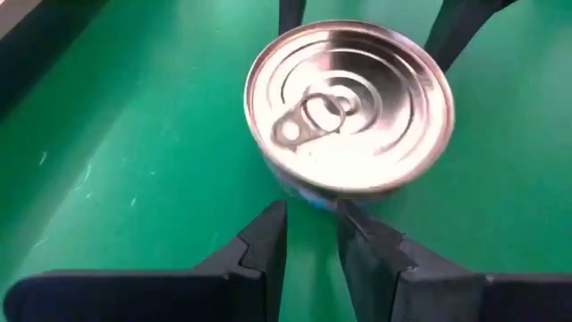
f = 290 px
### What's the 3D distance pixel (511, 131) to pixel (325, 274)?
Approximately 13.3 cm.

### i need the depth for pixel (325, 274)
Approximately 12.9 cm.

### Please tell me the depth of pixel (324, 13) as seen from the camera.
Approximately 20.7 cm.

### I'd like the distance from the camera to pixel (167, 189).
Approximately 14.9 cm.

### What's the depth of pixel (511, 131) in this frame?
Approximately 16.2 cm.

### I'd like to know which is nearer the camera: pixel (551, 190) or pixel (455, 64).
Pixel (551, 190).

